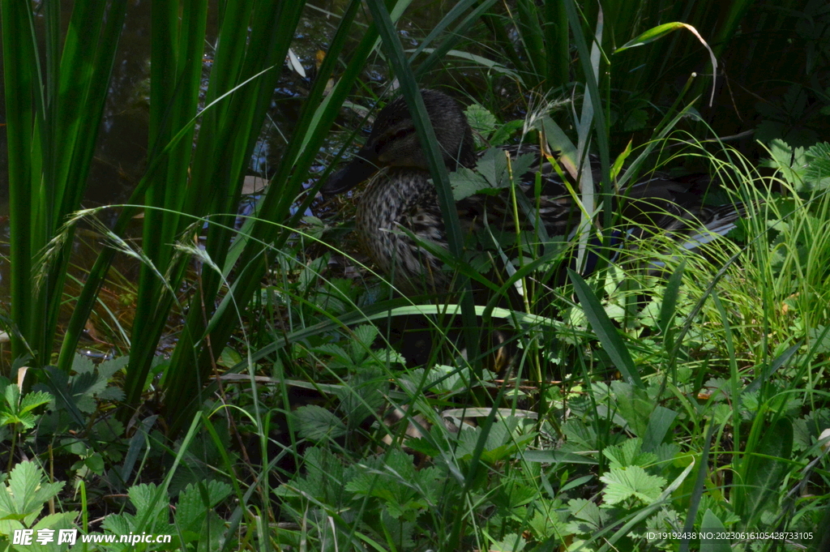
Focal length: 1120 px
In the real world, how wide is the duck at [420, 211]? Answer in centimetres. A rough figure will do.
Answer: around 19 centimetres
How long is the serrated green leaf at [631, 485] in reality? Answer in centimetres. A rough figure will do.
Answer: around 4 centimetres
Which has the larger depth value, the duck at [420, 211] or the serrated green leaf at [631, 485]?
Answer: the duck
